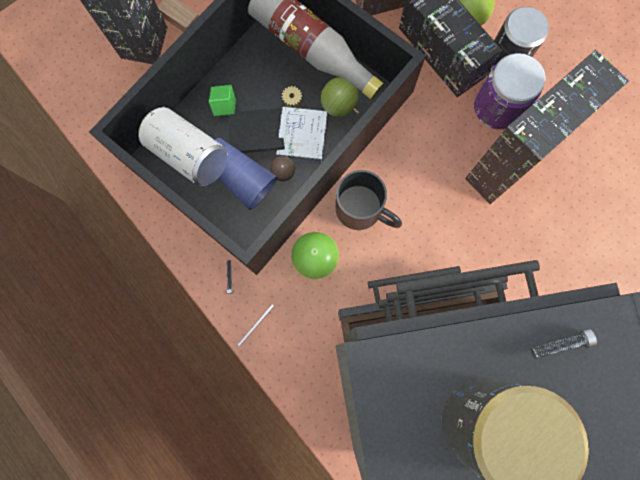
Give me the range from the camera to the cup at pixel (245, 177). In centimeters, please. 83.0 cm.
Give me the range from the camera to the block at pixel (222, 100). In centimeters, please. 89.4 cm.
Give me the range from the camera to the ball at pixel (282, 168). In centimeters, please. 87.7 cm.
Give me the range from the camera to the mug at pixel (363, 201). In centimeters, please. 90.5 cm.
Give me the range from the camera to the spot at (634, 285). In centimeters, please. 88.0 cm.
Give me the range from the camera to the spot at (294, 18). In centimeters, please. 83.9 cm.
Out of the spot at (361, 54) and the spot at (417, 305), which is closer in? The spot at (417, 305).
